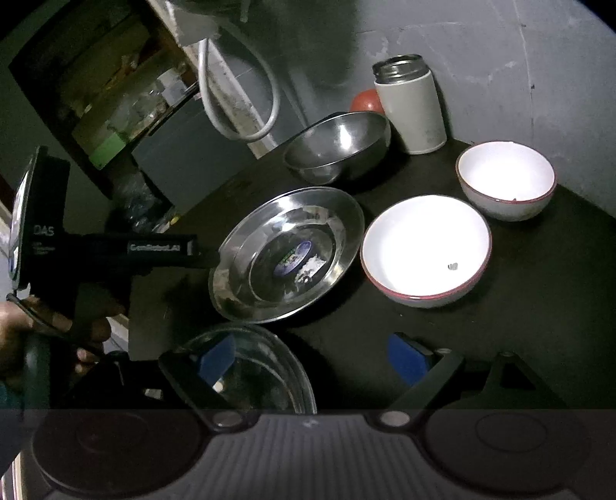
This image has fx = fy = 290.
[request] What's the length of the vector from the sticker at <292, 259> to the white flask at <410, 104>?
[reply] about 7.8 inches
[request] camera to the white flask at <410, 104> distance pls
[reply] about 9.7 inches
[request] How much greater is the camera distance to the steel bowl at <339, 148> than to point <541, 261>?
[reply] about 6.2 inches
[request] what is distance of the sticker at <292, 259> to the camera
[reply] about 10.5 inches
